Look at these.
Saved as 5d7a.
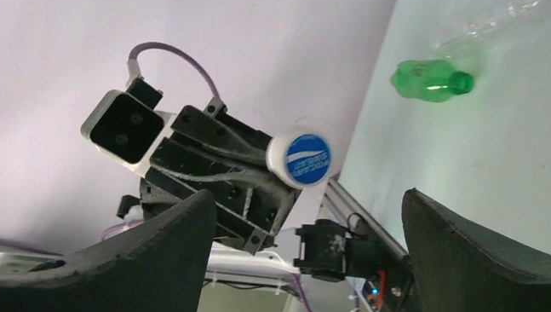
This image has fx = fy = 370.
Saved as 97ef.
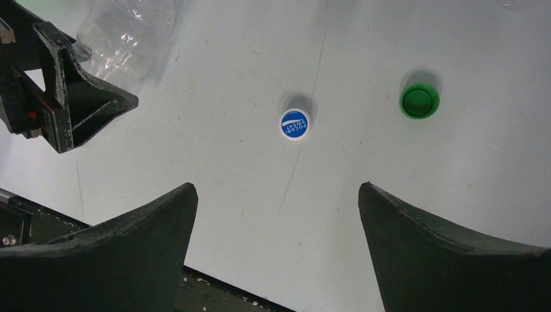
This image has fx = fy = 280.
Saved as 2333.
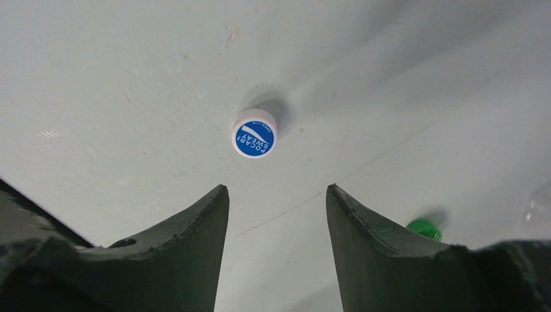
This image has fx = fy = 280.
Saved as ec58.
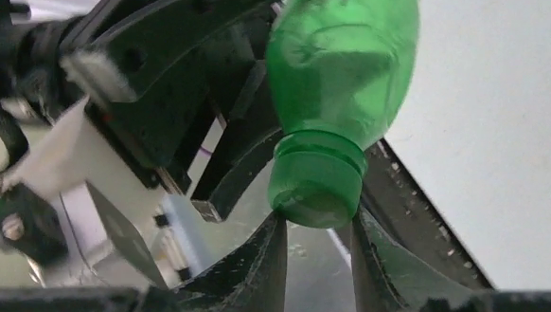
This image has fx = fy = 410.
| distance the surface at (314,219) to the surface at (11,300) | 10 cm |
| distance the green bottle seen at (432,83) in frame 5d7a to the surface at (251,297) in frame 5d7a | 71 cm |
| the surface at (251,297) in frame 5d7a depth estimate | 96 cm |
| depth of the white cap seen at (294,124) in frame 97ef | 26 cm |
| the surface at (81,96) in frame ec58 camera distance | 19 cm |
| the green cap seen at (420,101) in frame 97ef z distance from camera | 24 cm |
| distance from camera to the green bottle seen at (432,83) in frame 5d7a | 49 cm |
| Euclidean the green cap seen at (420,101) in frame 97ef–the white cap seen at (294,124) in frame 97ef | 11 cm |
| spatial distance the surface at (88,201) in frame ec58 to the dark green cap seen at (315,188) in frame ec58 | 8 cm |
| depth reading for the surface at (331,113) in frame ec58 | 14 cm |
